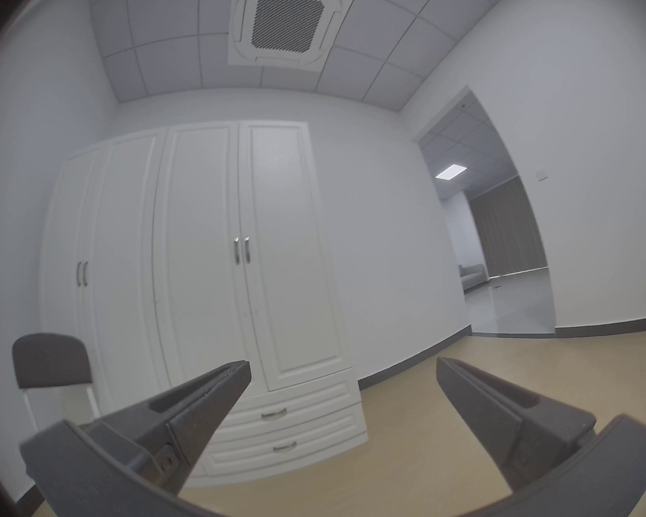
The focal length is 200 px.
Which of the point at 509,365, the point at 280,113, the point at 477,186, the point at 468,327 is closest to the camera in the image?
the point at 509,365

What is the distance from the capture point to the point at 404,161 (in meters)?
2.044

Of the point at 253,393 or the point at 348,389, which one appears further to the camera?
the point at 348,389

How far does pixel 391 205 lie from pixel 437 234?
2.122 ft

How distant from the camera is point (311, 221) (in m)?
0.959

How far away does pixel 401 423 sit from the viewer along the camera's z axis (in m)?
0.873

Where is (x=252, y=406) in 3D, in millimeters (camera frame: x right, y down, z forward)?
(-302, 605, 701)

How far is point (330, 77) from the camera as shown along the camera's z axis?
5.791ft

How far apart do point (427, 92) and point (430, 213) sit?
1527 millimetres

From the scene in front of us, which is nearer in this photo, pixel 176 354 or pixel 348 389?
pixel 176 354

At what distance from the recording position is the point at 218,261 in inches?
31.55

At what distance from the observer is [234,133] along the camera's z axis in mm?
933

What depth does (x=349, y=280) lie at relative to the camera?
1.531m

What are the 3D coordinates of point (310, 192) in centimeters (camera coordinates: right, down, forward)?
(-6.4, -32.8, 98.9)

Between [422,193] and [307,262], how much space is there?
177.2cm

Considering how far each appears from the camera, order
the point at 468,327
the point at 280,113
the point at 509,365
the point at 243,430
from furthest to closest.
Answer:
the point at 468,327
the point at 280,113
the point at 509,365
the point at 243,430

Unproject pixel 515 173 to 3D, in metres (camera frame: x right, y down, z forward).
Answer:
(5.386, -2.456, 3.999)

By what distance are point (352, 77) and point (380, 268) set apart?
2114 mm

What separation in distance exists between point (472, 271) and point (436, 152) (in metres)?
3.445

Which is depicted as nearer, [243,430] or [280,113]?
[243,430]

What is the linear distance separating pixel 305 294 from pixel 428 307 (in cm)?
139.4

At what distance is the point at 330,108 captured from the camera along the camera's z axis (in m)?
1.899

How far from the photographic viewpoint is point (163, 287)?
708mm
